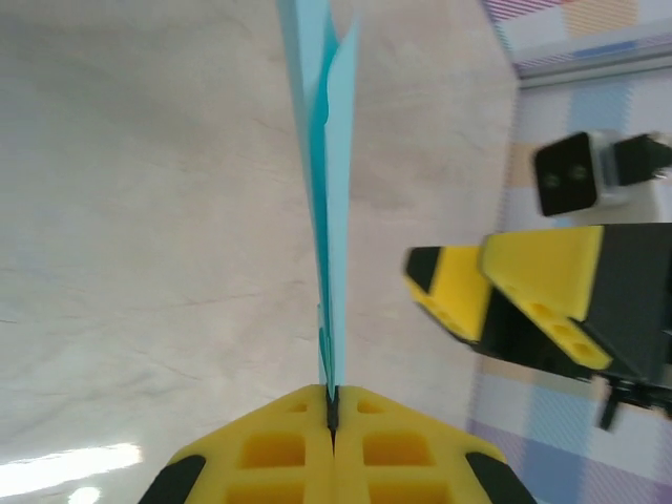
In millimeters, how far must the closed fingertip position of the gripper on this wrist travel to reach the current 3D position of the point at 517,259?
94

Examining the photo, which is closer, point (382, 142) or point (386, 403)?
point (386, 403)

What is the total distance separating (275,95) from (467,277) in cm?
18.2

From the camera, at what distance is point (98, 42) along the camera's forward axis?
0.654 ft

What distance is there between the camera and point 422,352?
1.710 feet

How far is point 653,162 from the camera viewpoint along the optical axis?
0.642ft

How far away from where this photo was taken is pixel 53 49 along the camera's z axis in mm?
185

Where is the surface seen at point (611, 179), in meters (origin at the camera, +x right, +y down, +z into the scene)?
(0.138, -0.037, 0.200)

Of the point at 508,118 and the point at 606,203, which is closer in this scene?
the point at 606,203

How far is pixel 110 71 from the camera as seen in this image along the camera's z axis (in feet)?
0.673

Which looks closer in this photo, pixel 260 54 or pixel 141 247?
pixel 141 247

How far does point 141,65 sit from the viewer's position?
0.217m

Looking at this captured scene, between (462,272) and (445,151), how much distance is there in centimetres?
33.1

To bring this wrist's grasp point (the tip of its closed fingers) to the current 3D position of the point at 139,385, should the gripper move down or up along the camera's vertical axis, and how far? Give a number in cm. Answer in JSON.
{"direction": "down", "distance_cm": 4.0}

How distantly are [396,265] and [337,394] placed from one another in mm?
372

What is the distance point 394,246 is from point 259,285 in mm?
189

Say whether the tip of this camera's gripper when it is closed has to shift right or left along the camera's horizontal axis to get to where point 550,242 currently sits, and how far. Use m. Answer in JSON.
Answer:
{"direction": "right", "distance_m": 0.078}

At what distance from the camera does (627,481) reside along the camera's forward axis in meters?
0.598

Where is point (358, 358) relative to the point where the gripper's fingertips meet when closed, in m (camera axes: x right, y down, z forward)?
(0.027, 0.068, 0.314)

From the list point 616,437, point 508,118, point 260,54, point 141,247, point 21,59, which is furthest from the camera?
point 508,118

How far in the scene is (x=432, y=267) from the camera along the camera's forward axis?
22.3cm

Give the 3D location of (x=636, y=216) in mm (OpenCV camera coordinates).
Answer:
(149, -18, 197)

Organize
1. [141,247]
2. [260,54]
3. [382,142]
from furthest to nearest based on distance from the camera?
[382,142] > [260,54] > [141,247]

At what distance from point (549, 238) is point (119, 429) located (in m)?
0.233

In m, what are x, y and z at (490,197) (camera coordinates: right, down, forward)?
(0.262, -0.090, 0.670)

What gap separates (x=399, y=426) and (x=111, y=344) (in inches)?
7.69

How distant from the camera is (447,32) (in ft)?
1.629
